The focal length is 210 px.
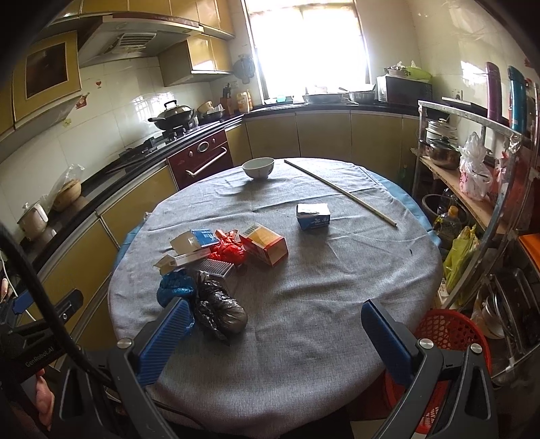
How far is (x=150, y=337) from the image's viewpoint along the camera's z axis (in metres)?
0.070

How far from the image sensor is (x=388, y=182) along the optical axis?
0.580 meters

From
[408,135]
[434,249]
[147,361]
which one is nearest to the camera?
[147,361]

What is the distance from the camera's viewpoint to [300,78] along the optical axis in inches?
65.97

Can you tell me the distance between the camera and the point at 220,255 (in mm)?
379

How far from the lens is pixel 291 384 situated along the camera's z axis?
0.714ft

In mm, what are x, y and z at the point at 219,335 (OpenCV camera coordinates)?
(-72, 131, 251)

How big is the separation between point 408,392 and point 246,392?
244 millimetres

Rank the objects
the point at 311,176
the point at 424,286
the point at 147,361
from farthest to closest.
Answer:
the point at 311,176 > the point at 424,286 > the point at 147,361

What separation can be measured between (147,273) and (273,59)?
2.296m

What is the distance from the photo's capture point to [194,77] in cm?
131.3

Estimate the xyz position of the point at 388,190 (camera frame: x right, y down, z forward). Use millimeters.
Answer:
(342, -140, 536)

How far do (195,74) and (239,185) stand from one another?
4.356 feet

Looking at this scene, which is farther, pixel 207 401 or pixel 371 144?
pixel 371 144

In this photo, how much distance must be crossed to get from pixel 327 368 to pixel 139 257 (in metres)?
0.516

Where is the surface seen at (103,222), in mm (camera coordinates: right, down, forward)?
(-601, -56, 549)

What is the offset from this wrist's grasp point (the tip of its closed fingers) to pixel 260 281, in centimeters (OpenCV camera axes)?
(-2.4, 4.1, 23.4)

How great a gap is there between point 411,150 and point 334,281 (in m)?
1.451

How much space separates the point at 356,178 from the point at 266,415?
65.9cm

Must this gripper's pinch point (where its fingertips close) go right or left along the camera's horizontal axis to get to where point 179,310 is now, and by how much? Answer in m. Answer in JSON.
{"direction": "left", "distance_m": 0.051}

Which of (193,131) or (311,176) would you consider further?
(193,131)

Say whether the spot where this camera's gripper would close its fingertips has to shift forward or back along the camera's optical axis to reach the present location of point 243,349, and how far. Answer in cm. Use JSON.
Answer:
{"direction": "forward", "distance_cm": 13.9}

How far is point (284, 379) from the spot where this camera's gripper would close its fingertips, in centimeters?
17.5

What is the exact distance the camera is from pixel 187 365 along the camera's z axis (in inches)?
9.83

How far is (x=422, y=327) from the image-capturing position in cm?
29.7

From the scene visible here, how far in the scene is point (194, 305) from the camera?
31.4 cm

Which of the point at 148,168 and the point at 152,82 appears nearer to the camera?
the point at 148,168
